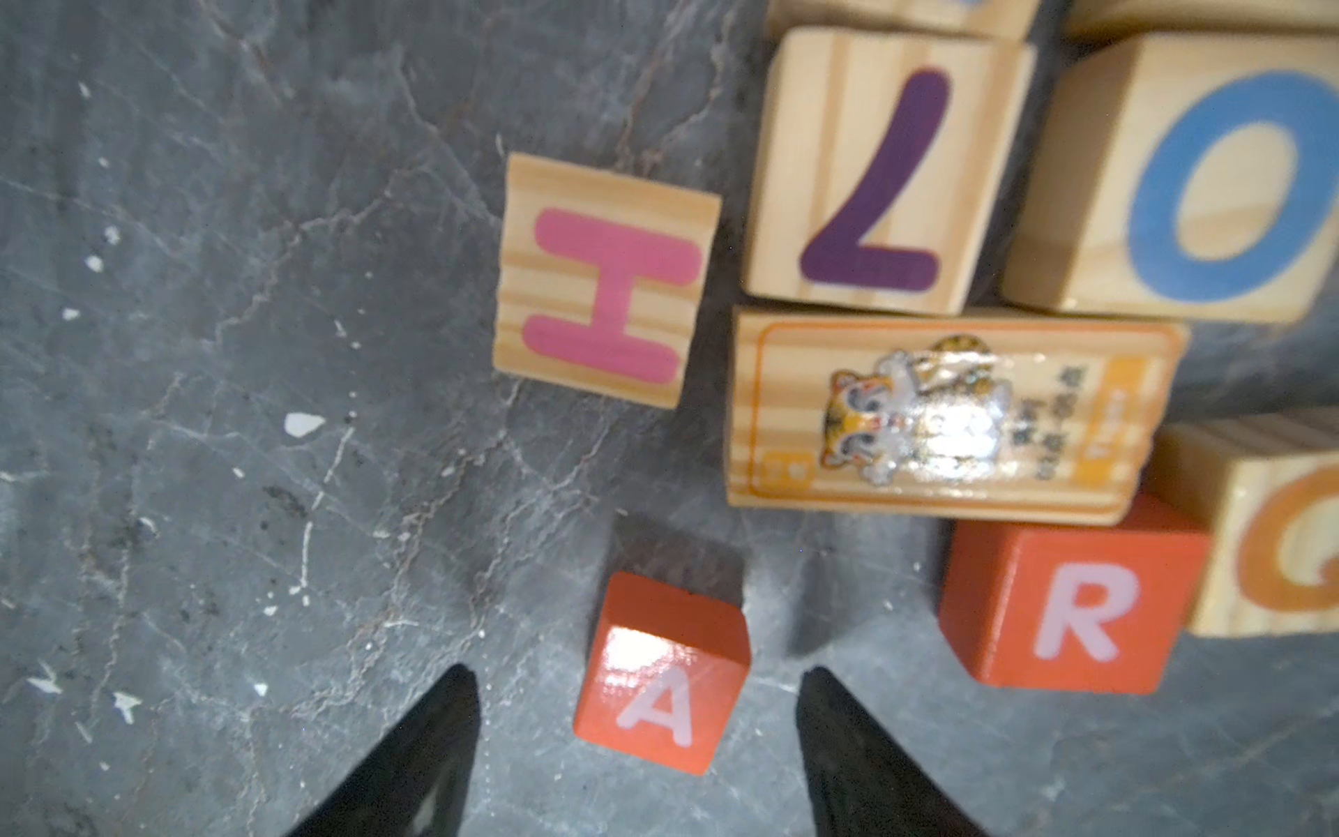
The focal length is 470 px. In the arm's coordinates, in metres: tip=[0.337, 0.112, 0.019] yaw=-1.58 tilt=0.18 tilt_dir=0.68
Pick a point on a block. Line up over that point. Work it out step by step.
Block: at (664, 674)
Where the gripper would land: (648, 686)
Offset right in the image ≈ 0.004 m
Offset up in the image ≈ 0.006 m
Image right, in the arm's axes = (cos(yaw), sin(yaw)) = (cos(-1.58), sin(-1.58)) = (-0.009, -1.000)
Image up, in the arm's axes = (-sin(yaw), cos(yaw)) = (1.000, -0.009)
Move = offset right · image right + offset up · image up = 0.004 · (-0.009, -1.000) + 0.006 · (1.000, -0.009) = (0.006, -0.004) m
New position = tip + move = (0.337, 0.112) + (0.006, -0.004) = (0.343, 0.108) m
Length of the move = √(0.006² + (-0.004)²) = 0.007 m
Already lined up (within 0.02 m)? 0.007 < 0.02, so yes
